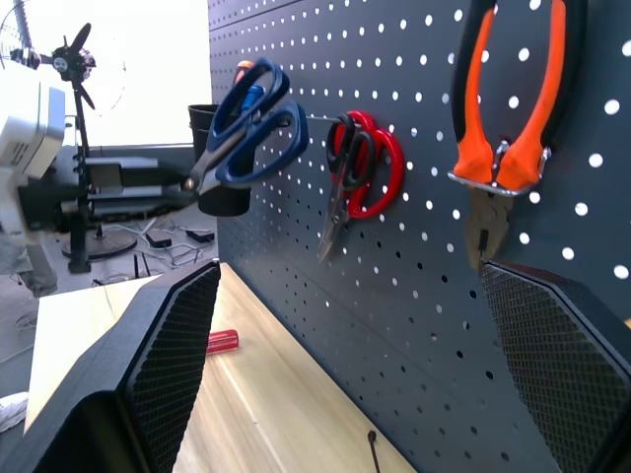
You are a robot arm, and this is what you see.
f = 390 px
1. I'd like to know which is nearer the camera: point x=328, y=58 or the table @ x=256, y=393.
point x=328, y=58
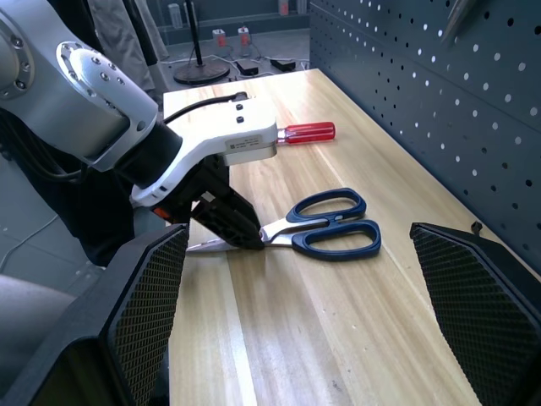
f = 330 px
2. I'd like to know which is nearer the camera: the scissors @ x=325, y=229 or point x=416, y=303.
point x=416, y=303
